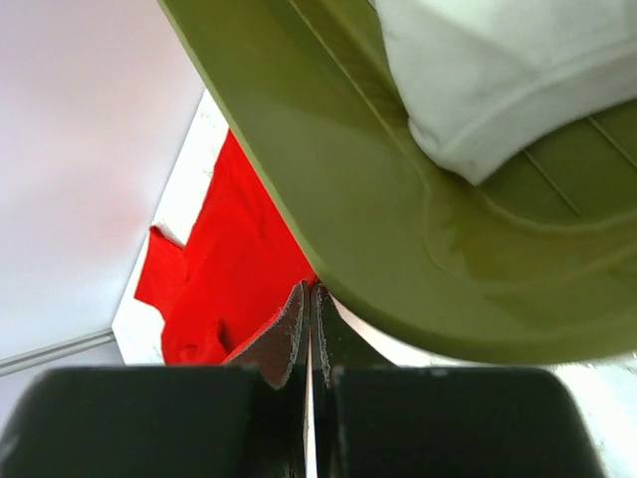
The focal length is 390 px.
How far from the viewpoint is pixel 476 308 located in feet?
0.427

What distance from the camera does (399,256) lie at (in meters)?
0.154

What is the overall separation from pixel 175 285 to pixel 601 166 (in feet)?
1.904

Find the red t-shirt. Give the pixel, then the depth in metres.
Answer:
[225,269], 0.509 metres

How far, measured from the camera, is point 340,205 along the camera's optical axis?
0.158 meters

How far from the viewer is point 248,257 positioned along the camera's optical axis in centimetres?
46.9

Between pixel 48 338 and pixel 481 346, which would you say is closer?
pixel 481 346

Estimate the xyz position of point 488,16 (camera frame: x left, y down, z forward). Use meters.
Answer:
(-0.086, -0.112, 0.193)

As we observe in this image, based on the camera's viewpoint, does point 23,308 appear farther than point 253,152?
Yes

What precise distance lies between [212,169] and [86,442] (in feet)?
1.636

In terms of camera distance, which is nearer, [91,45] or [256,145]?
[256,145]

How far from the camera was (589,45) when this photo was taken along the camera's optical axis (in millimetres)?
173

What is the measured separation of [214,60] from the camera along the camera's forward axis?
0.174 meters

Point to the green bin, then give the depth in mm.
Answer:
(399,229), 169 mm

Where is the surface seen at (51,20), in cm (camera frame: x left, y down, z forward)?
(23.0, -19.1, 33.4)

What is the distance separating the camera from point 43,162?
45.2cm

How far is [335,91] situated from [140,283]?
62.6cm

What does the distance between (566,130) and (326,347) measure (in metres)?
0.197

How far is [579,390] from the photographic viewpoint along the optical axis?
0.238 meters
